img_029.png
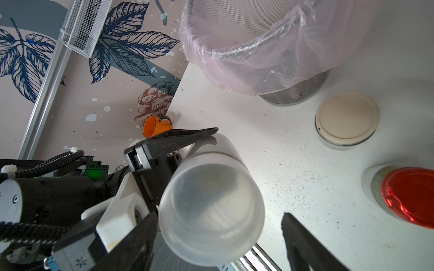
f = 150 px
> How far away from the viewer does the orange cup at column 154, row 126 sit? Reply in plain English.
I'd estimate 62.0 centimeters.
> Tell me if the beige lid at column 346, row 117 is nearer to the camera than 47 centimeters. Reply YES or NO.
YES
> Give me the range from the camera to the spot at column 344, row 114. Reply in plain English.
Depth: 24.3 centimeters.
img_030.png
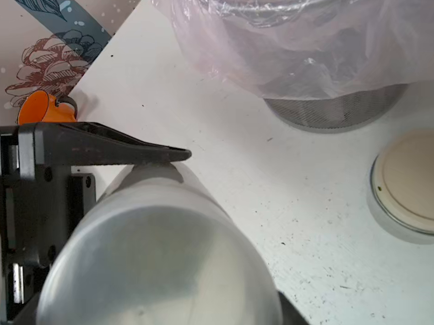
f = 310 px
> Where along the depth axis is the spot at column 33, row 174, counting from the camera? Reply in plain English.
The spot at column 33, row 174 sits about 14.7 centimeters away.
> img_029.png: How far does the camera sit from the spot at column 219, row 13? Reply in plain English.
Close to 30.9 centimeters.
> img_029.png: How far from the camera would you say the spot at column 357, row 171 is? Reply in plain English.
That's 30.8 centimeters.
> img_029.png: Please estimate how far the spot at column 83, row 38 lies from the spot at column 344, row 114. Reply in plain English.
Around 66.1 centimeters, point to point.
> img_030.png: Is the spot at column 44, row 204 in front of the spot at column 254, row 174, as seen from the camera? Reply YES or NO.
YES
